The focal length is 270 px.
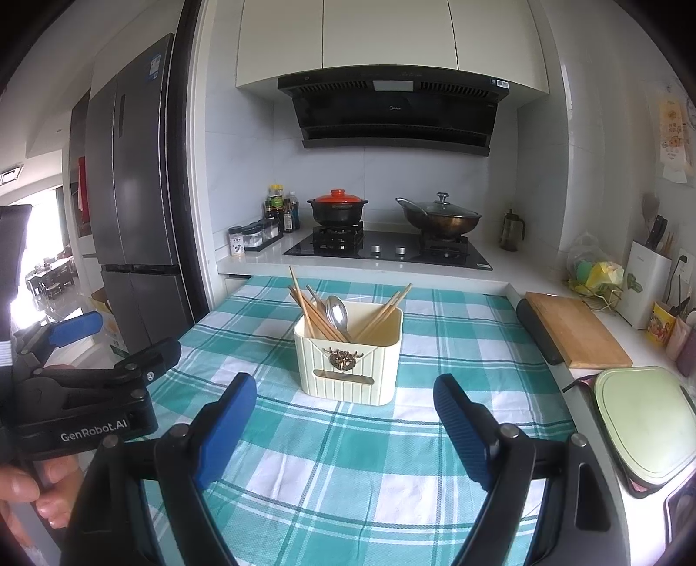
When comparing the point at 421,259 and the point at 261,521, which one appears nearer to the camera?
the point at 261,521

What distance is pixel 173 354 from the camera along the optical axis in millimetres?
136

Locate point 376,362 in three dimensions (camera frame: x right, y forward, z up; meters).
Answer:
(0.046, 0.375, -0.087)

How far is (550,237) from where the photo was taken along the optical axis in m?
0.77

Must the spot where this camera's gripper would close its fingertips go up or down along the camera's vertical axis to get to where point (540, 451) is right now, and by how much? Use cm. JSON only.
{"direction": "down", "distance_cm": 1.7}

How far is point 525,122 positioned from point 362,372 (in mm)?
1313

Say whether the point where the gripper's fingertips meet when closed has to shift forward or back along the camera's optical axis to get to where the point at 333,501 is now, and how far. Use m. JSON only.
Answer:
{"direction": "forward", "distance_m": 0.139}

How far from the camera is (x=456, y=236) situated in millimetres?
948

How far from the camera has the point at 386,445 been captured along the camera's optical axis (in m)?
0.35

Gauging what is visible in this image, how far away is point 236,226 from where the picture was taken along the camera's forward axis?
0.95 meters

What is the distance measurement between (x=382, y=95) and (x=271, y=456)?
1234 millimetres

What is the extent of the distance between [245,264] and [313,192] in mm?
619

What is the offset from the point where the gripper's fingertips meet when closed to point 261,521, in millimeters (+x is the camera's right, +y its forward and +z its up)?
(-102, 104, -234)

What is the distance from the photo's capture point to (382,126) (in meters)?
0.99

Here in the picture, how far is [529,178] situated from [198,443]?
4.423 feet

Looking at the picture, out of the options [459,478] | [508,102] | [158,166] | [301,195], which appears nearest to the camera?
[459,478]

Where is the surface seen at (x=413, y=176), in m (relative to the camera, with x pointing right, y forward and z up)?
(0.338, 1.175, 0.608)

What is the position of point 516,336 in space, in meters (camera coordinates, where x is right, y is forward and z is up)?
(0.436, 0.568, -0.088)

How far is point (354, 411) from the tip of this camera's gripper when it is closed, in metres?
0.32

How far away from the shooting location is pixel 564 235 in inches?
26.74

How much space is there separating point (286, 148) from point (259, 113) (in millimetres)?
257

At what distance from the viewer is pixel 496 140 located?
98.2cm

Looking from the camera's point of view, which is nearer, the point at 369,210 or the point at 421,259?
the point at 421,259

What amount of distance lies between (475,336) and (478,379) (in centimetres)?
15.6

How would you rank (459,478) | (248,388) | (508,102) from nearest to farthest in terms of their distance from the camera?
(248,388) → (459,478) → (508,102)

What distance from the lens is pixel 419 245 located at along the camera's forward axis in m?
1.07
